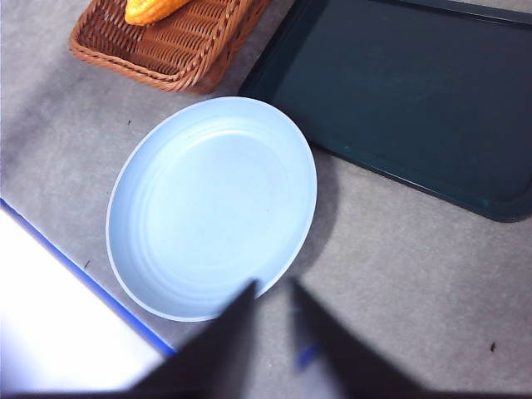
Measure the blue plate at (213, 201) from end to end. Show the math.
Physical size ≈ 19.1 cm
Opposite edges: (109, 257), (312, 156)
Apparent size = √((312 - 109)² + (257 - 156)²) = 227 px
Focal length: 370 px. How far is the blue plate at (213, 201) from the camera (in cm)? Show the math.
Distance = focal length × physical size / apparent size = 370 × 19.1 / 227 = 31.1 cm
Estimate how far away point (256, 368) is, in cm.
27.9
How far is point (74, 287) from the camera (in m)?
0.36
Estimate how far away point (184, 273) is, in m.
0.32
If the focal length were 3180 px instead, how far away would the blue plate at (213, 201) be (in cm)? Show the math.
Distance = focal length × physical size / apparent size = 3180 × 19.1 / 227 = 267.6 cm
